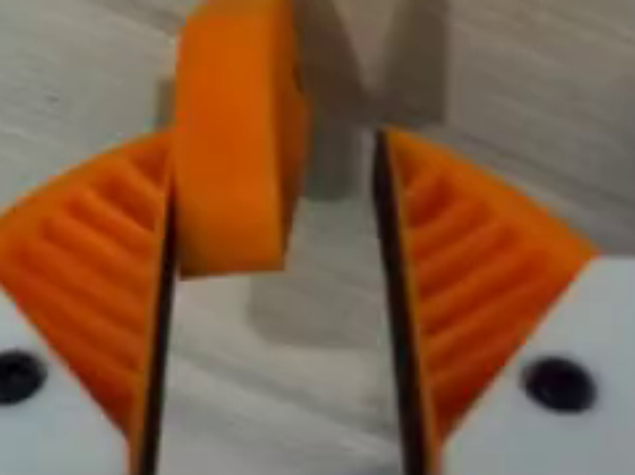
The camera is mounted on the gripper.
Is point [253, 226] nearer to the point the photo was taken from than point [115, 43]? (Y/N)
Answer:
Y
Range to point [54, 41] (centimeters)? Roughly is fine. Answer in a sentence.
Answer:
In camera coordinates, point [54, 41] has a depth of 25 cm.
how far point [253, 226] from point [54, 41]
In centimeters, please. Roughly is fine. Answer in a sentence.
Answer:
The straight-line distance between point [253, 226] and point [54, 41] is 11 cm.
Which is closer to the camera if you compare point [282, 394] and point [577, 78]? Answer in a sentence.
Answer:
In the comparison between point [282, 394] and point [577, 78], the closer to the camera is point [577, 78].
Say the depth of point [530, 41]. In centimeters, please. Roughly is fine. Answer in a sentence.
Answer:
From the viewpoint of this photo, point [530, 41] is 25 cm away.
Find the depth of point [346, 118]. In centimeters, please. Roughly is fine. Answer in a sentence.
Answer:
The camera sees point [346, 118] at a depth of 26 cm.
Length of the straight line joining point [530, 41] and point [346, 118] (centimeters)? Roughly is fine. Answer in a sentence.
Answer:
The distance from point [530, 41] to point [346, 118] is 5 cm.
